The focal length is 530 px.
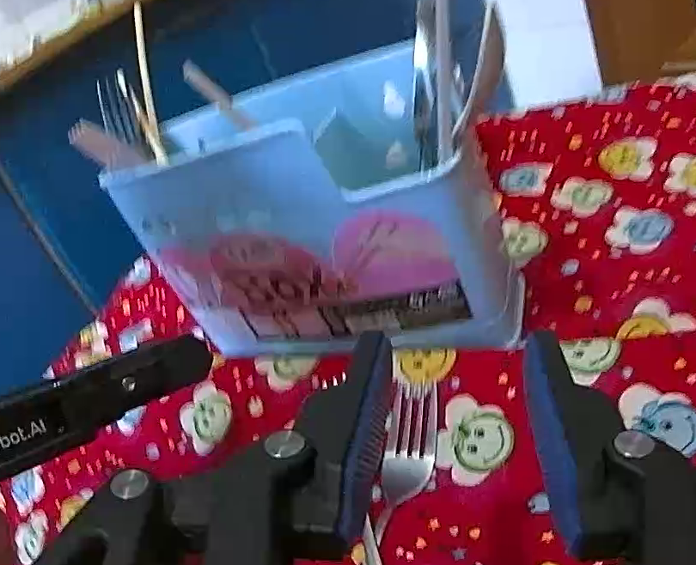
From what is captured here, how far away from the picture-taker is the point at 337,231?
0.219 m

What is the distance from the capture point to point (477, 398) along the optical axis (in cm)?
21.8

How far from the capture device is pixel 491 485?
0.189m

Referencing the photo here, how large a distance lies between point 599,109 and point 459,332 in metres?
0.226

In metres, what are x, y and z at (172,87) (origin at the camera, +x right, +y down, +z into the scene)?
(-0.276, -0.281, 0.729)

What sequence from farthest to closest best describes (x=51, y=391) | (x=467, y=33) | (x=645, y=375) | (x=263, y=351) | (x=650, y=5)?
(x=467, y=33), (x=650, y=5), (x=263, y=351), (x=645, y=375), (x=51, y=391)

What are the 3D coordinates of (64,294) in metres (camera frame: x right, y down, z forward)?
(-0.405, 0.028, 0.671)

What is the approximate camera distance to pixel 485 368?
0.226m

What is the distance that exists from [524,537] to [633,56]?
1332 mm

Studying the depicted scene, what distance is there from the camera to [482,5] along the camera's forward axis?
128.7 cm

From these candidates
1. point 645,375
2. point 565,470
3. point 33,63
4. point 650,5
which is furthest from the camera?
point 650,5

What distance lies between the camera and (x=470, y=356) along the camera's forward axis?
235mm

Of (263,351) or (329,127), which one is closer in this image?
(329,127)

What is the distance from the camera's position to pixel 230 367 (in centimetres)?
30.1

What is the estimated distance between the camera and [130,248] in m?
0.734

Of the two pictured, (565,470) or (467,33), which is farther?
(467,33)

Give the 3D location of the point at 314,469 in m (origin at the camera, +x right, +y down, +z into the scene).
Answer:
(-0.006, 0.030, 0.081)

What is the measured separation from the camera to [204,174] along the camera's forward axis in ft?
0.723

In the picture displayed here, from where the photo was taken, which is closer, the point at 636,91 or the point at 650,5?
the point at 636,91

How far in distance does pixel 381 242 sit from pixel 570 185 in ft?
0.570

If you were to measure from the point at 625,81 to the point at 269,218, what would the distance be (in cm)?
131.3

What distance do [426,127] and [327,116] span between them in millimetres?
58

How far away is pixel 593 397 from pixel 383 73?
0.186m
